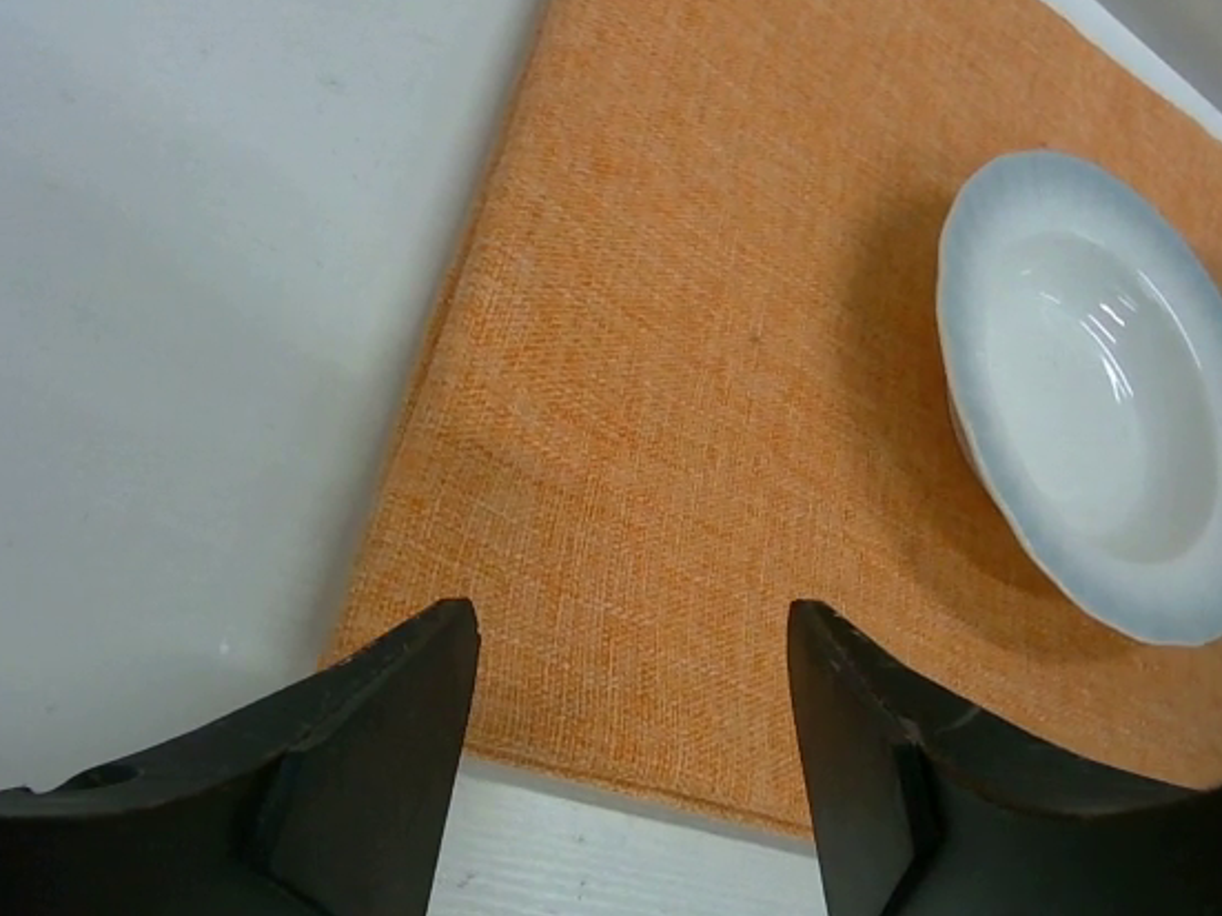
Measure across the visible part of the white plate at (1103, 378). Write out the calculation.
True size ≈ 18.0 cm
Opposite edges: (1004, 158), (1210, 640)
Apparent size = √((1210 - 1004)² + (640 - 158)²) = 524 px
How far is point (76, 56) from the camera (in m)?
0.20
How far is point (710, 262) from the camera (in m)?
0.27
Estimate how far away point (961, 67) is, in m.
0.35
